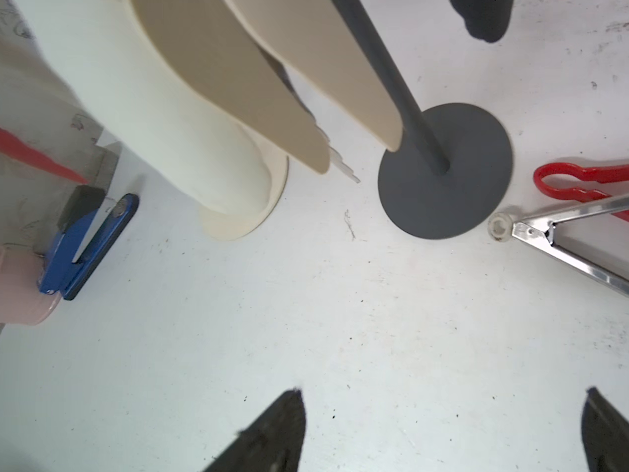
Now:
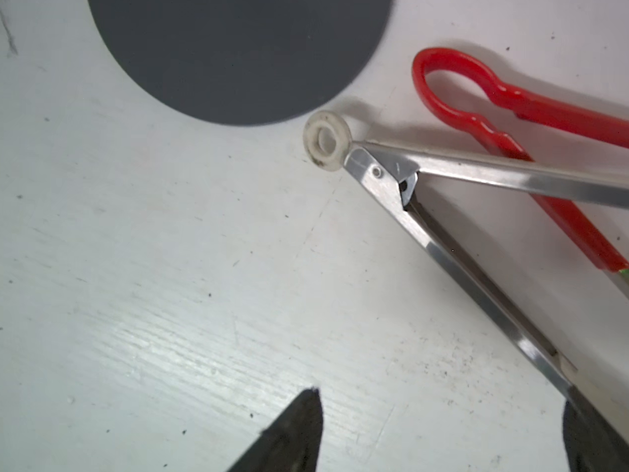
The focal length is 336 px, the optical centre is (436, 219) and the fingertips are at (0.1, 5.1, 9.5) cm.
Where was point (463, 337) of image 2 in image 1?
[613, 319]
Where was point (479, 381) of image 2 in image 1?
out of view
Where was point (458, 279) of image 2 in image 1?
[596, 279]
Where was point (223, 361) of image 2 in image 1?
[469, 366]
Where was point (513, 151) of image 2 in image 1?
[601, 197]
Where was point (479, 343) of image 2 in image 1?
[626, 320]
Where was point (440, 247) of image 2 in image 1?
[579, 262]
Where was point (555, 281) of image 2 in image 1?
out of view
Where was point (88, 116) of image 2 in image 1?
[386, 254]
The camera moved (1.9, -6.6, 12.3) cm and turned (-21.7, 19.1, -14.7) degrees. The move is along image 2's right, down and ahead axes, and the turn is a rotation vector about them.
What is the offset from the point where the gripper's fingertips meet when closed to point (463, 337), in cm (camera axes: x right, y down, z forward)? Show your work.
In image 1: (613, 319)
Lens distortion: small
With the camera's turn undone = (613, 319) rotated by (21.7, -19.1, 14.7) degrees = (471, 208)
Shift in y = 208 - 337 = -129 px
Pixels from centre = 208 - 219 = -11 px
Depth = (focal length * move down - pixels from centre * move ahead) / shift = (336 * (-6.6) - (-11) * 12.3) / (-129) = (-2217.6 - (-135.3)) / (-129) = -2082.3 / (-129) = 16.1 cm
Right of the camera: about 1.3 cm
Down from the camera: about 5.3 cm
From the fingertips = (right, down, depth) - fingertips = (1.3, 5.3, 16.1) - (0.1, 5.1, 9.5) = (1.2, 0.2, 6.6) cm
Between the fingers? no
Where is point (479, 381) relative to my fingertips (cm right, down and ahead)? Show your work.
In image 1: out of view, so can't triangulate
Depth by eye: about 16.1 cm
Right of the camera: about 2.1 cm
Down from the camera: about 7.2 cm
From the fingertips = (right, down, depth) - fingertips = (2.1, 7.2, 16.1) - (0.1, 5.1, 9.5) = (2.0, 2.1, 6.6) cm
Between the fingers? no
